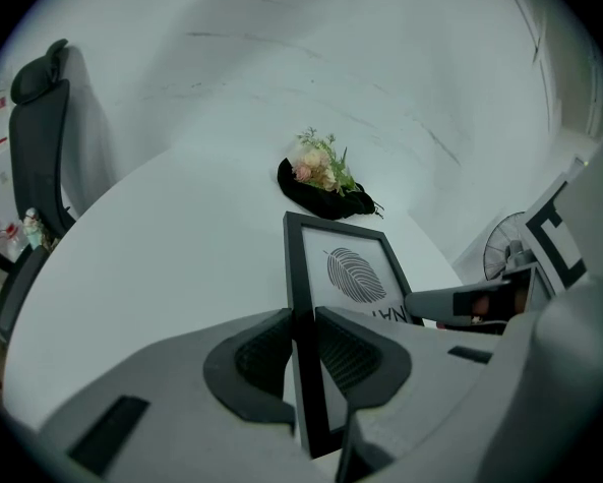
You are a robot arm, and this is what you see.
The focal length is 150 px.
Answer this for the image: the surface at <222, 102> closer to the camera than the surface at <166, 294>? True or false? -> False
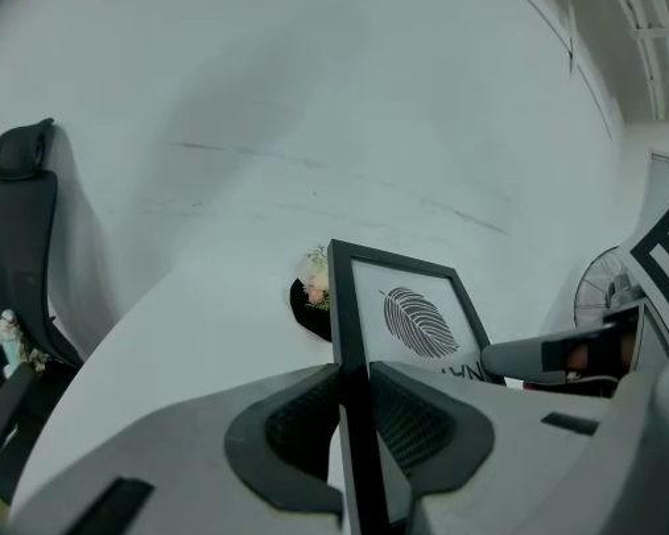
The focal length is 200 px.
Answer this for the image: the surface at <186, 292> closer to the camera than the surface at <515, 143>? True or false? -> True
